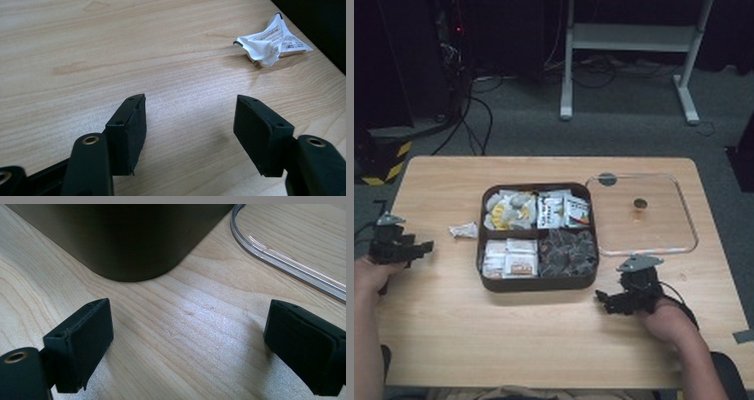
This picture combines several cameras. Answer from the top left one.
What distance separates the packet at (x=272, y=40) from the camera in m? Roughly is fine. 0.14 meters
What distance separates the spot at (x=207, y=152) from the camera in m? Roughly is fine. 0.11 meters
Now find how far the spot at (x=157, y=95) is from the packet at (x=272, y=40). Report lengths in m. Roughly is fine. 0.10 meters
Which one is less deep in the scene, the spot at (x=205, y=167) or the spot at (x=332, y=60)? the spot at (x=205, y=167)
